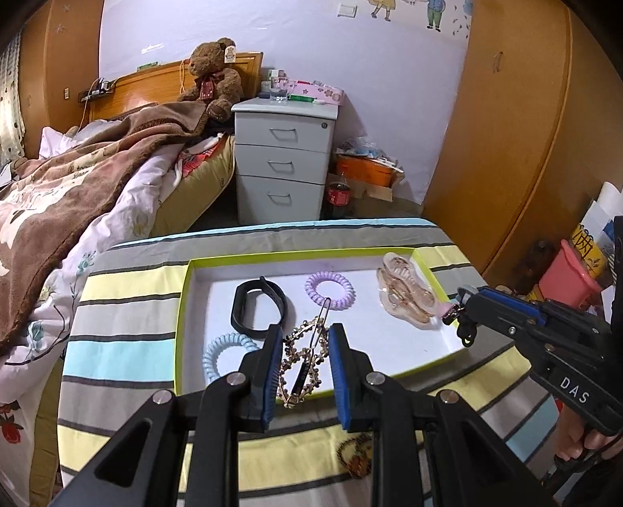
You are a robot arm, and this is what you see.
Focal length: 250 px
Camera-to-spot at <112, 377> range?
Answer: About 156 millimetres
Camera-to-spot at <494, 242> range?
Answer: About 662 millimetres
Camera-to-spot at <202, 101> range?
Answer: About 889 millimetres
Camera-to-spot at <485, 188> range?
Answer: About 733 millimetres
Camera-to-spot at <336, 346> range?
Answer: About 97 millimetres
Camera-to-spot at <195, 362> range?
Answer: About 186 millimetres
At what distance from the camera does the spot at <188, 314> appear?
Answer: About 213 millimetres
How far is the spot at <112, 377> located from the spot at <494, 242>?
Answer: About 965 millimetres
